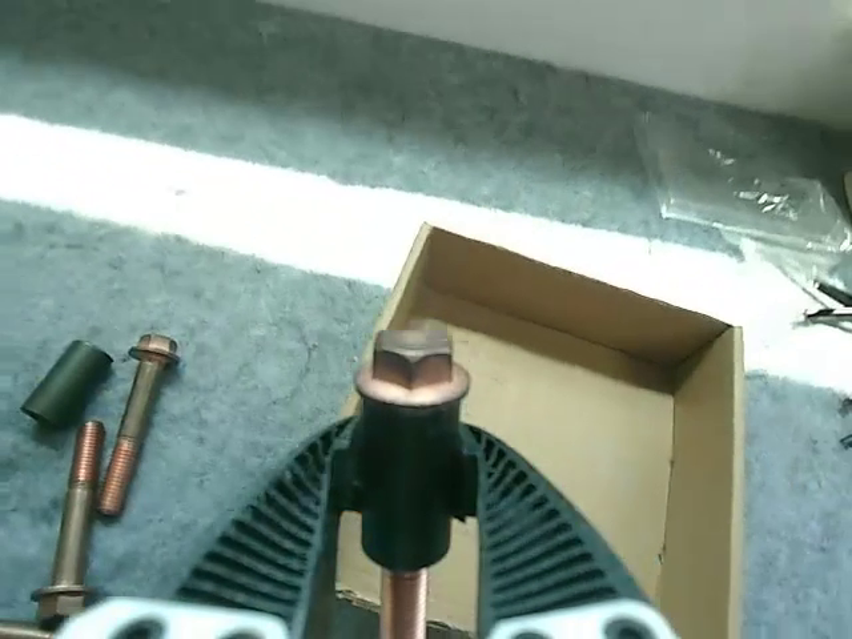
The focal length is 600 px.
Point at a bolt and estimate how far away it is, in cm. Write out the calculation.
Pixel: (155, 352)
Endpoints: (98, 502), (161, 336)
Span in the image = sqrt((161 - 98)^2 + (502 - 336)^2) = 178 px
True span: about 6.9 cm
Distance from the camera = focal length * true span / span in the image = 600 * 6.9 / 178 = 23.3 cm
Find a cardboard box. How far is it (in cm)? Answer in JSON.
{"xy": [610, 385], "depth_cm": 29.9}
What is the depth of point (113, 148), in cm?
32.1
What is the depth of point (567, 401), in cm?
29.1
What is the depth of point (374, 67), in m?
0.391
